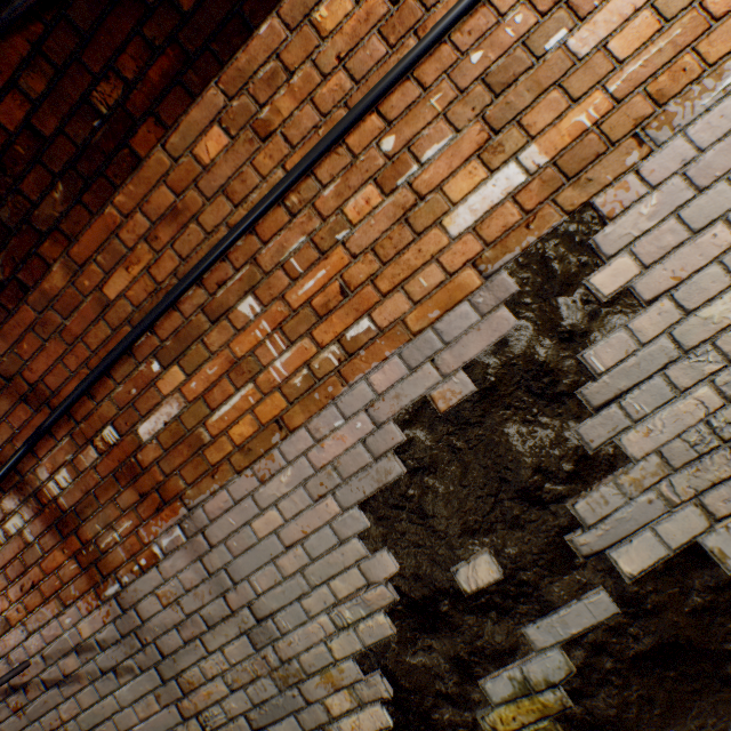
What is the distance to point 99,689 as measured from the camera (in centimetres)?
179

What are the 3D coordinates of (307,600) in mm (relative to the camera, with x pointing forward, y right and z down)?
(1487, -235, 955)

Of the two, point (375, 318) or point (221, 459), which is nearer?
point (375, 318)

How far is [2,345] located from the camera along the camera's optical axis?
1.70m

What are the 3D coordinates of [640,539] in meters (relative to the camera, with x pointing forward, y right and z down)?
(1.16, 0.87, 0.55)

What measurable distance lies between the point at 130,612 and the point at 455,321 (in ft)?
6.54

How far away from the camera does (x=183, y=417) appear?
1.60 m

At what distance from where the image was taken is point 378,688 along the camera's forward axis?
140 cm

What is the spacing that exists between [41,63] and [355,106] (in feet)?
3.77

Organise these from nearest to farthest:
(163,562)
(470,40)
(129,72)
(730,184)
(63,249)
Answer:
(730,184)
(470,40)
(129,72)
(63,249)
(163,562)

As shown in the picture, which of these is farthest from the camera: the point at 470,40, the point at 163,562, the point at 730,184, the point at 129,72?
the point at 163,562

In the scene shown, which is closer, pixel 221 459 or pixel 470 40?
pixel 470 40

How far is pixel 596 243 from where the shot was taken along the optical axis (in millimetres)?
1150

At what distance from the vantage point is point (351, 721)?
1.44 meters

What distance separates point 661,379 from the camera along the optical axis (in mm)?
1145

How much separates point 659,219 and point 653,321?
0.31m

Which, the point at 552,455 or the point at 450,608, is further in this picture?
the point at 450,608

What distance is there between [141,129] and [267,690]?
91.7 inches

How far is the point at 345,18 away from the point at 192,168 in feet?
2.50

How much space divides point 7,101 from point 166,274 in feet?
2.61

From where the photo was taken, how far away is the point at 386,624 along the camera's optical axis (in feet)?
4.50

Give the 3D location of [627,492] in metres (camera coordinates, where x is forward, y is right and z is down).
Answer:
(1.15, 0.83, 0.40)

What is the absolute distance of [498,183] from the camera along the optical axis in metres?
1.24
